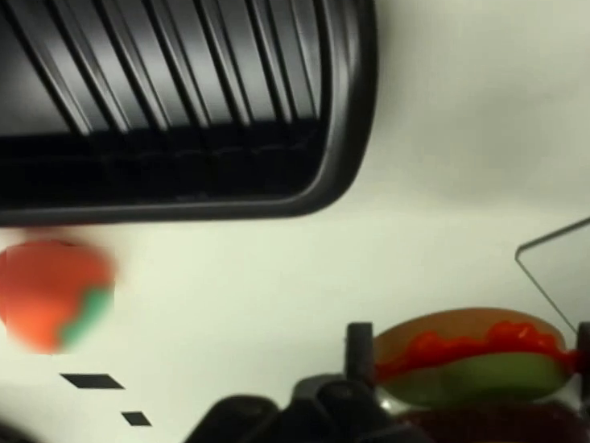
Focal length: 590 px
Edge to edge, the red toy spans 54 mm.
